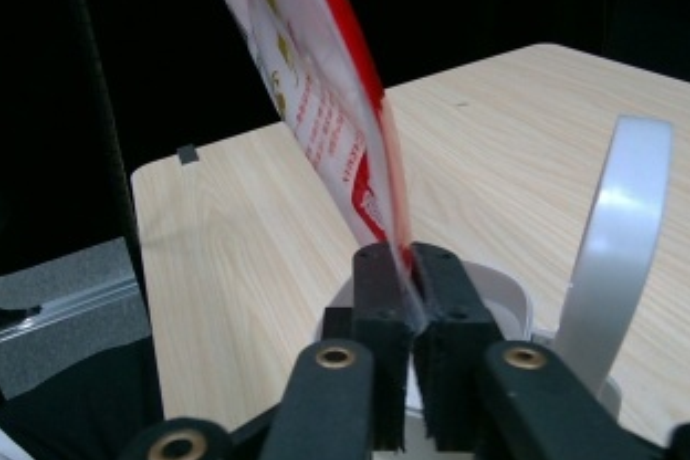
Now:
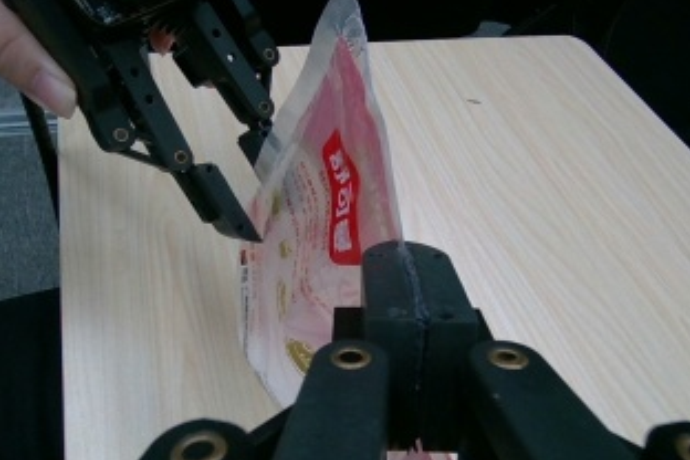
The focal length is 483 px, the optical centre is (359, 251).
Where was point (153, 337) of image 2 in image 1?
[222, 308]
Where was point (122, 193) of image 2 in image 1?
[186, 229]
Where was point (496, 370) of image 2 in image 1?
on the gripper
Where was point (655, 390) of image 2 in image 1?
out of view
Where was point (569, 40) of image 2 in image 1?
[537, 46]
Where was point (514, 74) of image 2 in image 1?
[493, 78]
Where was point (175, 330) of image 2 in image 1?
[239, 300]
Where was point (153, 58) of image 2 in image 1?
[199, 150]
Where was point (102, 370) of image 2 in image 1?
[184, 337]
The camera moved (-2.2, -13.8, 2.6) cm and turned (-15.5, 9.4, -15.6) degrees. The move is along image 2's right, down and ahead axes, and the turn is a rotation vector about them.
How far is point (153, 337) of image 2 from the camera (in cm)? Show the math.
Same point in image 1: (222, 308)
Lens distortion: small
Without the rotation = (222, 308) rotated by (15.5, -9.4, 15.6) degrees = (136, 123)
Parallax in y = 123 − 337 = -214 px
Pixels from centre = 123 − 251 = -128 px
Depth = (focal length × move down − pixels from centre × move ahead) / parallax = (483 × (-13.8) − (-128) × 2.6) / (-214) = (-6665.4 − (-332.8)) / (-214) = -6332.6 / (-214) = 29.6 cm
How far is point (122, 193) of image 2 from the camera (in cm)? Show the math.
Same point in image 1: (186, 229)
Lens distortion: small
Without the rotation = (186, 229) rotated by (15.5, -9.4, 15.6) degrees = (109, 21)
Parallax in y = 21 − 193 = -172 px
Pixels from centre = 21 − 251 = -230 px
Depth = (focal length × move down − pixels from centre × move ahead) / parallax = (483 × (-13.8) − (-230) × 2.6) / (-172) = (-6665.4 − (-598)) / (-172) = -6067.4 / (-172) = 35.3 cm
